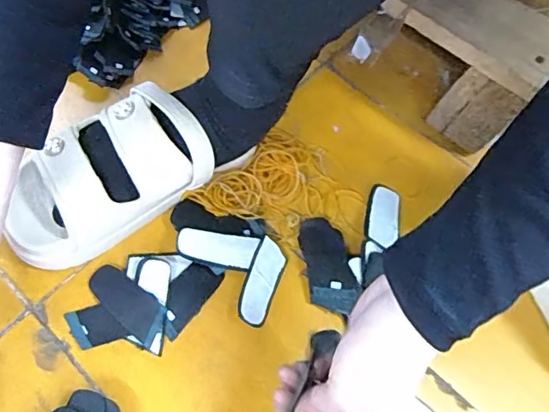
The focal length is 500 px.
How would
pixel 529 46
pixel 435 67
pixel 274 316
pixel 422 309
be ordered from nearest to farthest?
pixel 422 309 → pixel 274 316 → pixel 529 46 → pixel 435 67

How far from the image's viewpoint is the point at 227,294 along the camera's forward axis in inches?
17.06

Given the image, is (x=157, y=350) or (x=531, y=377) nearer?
(x=157, y=350)

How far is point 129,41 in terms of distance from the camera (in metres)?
0.51

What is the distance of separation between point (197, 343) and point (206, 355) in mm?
11

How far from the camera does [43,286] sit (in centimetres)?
39.7

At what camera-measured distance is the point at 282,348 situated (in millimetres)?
431

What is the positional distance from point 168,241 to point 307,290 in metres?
0.13

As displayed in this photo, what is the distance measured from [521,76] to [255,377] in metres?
0.34

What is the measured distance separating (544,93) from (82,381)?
0.35 meters

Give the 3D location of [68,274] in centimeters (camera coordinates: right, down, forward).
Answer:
(-17.6, 6.0, 40.6)

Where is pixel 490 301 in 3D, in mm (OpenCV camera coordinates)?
(106, 47, 298)

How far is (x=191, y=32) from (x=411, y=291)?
392 millimetres

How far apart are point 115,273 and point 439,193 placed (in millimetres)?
321

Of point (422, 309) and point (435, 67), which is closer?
point (422, 309)

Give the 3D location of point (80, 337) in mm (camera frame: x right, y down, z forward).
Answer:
(-155, 106, 385)

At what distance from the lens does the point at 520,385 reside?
46.6 cm

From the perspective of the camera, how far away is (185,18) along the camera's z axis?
556 millimetres

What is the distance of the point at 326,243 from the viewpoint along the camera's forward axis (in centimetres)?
46.9

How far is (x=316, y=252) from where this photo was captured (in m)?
0.47

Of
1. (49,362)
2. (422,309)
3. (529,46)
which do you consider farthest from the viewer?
(529,46)

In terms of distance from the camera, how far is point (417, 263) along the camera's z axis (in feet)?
1.01

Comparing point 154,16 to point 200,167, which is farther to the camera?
point 154,16
